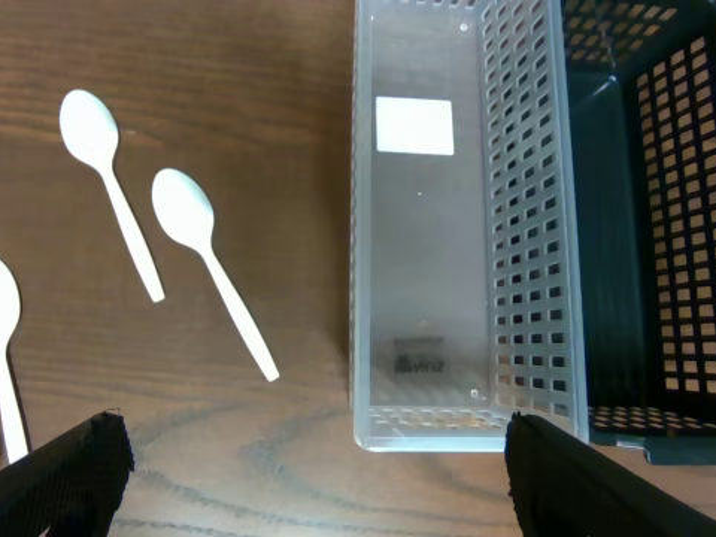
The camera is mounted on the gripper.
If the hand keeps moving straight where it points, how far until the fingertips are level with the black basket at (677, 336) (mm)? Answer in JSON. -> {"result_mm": 210}
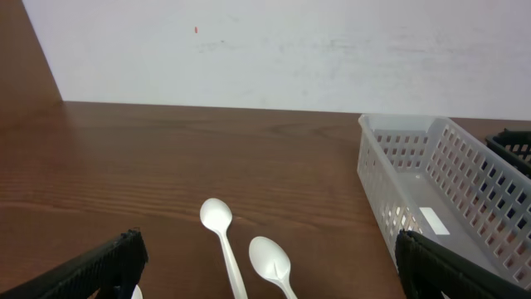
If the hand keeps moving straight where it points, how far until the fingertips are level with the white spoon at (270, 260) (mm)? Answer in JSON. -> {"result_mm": 128}
